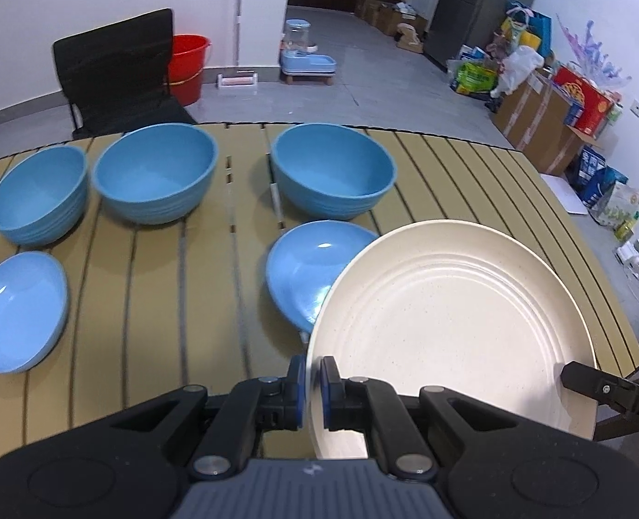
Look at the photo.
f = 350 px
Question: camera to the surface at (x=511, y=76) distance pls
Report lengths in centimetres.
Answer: The surface at (x=511, y=76) has a depth from the camera of 160.9 cm.

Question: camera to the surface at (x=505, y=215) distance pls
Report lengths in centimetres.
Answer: The surface at (x=505, y=215) has a depth from the camera of 51.3 cm.

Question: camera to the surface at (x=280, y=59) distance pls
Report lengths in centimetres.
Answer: The surface at (x=280, y=59) has a depth from the camera of 165.3 cm.

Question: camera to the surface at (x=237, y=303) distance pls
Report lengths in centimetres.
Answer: The surface at (x=237, y=303) has a depth from the camera of 33.9 cm.

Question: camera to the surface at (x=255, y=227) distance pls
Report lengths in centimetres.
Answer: The surface at (x=255, y=227) has a depth from the camera of 40.1 cm.

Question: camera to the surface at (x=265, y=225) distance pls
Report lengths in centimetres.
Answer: The surface at (x=265, y=225) has a depth from the camera of 40.6 cm.

